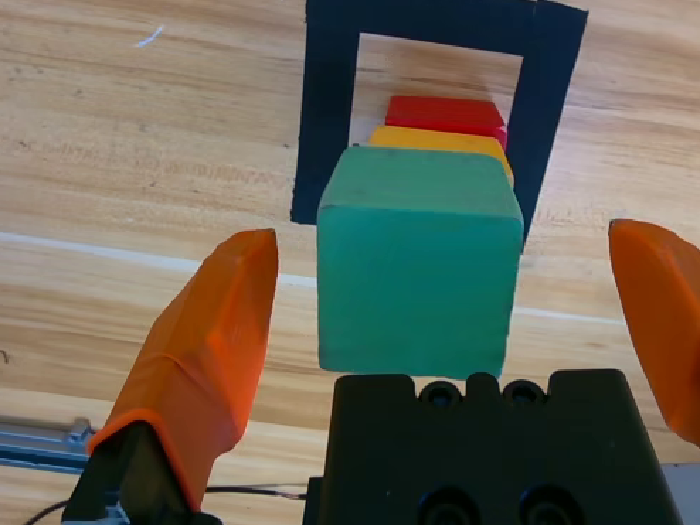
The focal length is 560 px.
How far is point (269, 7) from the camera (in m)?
0.21
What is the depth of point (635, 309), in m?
0.12
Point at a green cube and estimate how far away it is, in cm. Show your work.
Location: (418, 227)
Edges: (318, 257), (516, 268)
Apparent size = √((516 − 318)² + (268 − 257)²) = 198 px
Real size ≈ 4.0 cm
Depth = focal length × real size ÷ apparent size = 560 × 4.0 ÷ 198 = 11.3 cm
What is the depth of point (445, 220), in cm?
11.0
